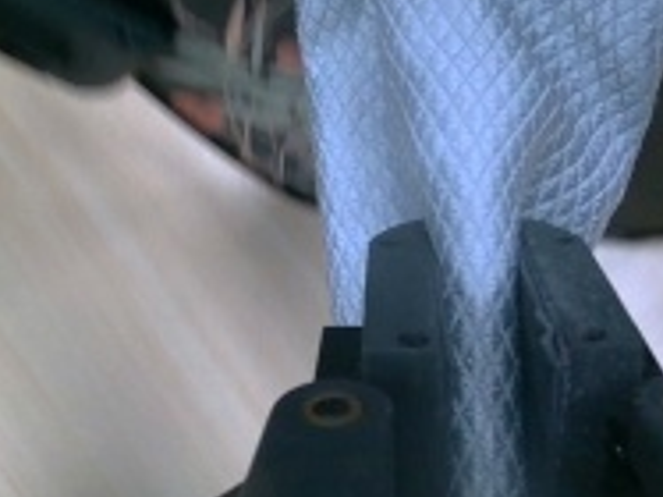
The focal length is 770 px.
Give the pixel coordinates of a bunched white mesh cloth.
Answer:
(505, 12)

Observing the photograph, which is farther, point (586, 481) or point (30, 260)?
point (30, 260)

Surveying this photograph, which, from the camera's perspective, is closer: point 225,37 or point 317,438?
point 317,438

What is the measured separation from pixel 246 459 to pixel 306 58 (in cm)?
14.1

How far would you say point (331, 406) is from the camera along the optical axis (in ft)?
0.223

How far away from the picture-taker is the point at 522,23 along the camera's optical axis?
92 millimetres

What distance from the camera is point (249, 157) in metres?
0.205

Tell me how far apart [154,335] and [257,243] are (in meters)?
0.040

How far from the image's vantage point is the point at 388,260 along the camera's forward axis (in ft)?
0.288

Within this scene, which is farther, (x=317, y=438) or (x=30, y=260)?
(x=30, y=260)

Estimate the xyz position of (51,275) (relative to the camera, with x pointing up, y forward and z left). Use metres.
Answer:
(-0.008, 0.236, 0.082)

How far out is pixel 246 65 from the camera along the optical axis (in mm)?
169

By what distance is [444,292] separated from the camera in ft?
0.284

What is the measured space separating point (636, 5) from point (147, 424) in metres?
0.178

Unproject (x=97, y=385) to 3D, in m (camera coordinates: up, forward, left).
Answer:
(-0.039, 0.228, 0.066)

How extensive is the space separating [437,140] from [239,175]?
0.154 metres

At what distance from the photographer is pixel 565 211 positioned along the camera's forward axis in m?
0.097

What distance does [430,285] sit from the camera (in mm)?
83
